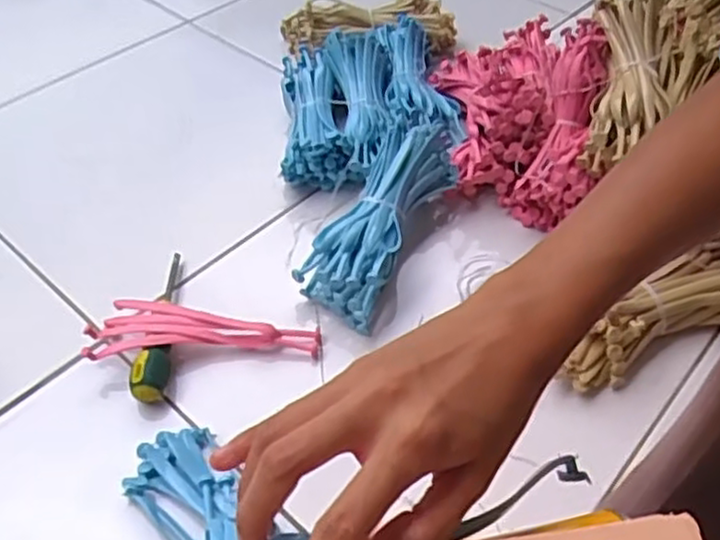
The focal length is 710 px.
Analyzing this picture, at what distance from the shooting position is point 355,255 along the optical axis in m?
0.629

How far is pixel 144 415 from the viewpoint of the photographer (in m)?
0.585

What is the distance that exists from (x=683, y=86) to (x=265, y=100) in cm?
55.0

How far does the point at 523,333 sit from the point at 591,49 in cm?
45.8

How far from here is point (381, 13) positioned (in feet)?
2.928

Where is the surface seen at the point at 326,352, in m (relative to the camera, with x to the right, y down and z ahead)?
(-0.029, 0.070, 0.620)

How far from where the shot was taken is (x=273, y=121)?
100.4 cm

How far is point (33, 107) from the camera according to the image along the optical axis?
3.037ft

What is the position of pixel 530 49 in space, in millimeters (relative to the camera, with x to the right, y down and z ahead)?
(190, -246, 776)

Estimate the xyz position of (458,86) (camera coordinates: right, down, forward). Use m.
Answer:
(0.112, -0.211, 0.803)

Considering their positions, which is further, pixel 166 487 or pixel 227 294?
pixel 227 294

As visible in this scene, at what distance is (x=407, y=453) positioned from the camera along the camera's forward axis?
257 mm

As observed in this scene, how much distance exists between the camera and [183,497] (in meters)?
0.532

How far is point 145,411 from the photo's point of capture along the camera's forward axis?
0.585 metres

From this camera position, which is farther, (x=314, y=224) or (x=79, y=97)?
(x=79, y=97)

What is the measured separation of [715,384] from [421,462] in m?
0.116

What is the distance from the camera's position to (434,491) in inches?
10.57

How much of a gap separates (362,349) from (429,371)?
35.9cm

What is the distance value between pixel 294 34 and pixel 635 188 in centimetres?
66.9

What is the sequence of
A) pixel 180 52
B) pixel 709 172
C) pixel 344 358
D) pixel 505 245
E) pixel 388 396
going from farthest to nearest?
pixel 180 52, pixel 505 245, pixel 344 358, pixel 709 172, pixel 388 396

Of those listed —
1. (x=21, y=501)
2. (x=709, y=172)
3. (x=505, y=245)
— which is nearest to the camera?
(x=709, y=172)

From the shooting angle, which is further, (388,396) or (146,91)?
(146,91)

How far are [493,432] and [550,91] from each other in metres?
0.501
